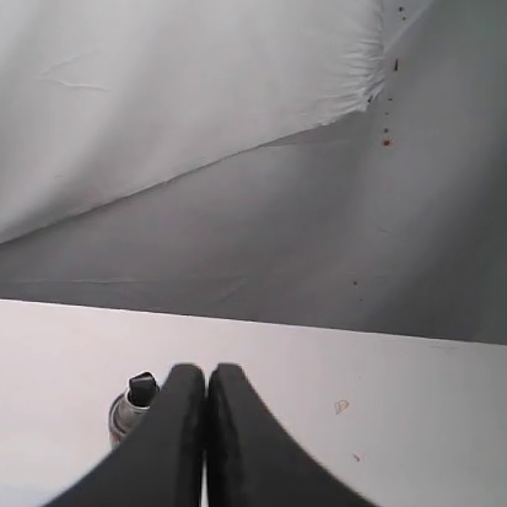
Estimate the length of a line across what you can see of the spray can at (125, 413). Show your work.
Real size: about 5.6 cm
Endpoints: (110, 435), (153, 375)
Size in the image = sqrt((153 - 110)^2 + (435 - 375)^2) = 74 px
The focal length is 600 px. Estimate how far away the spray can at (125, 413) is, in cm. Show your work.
Distance from the camera = focal length * real size / size in the image = 600 * 5.6 / 74 = 45.4 cm
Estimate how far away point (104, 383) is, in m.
0.690
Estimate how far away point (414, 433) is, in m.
0.620
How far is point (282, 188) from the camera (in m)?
0.982
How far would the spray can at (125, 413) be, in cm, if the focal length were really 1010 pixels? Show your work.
Distance from the camera = focal length * real size / size in the image = 1010 * 5.6 / 74 = 76.4 cm
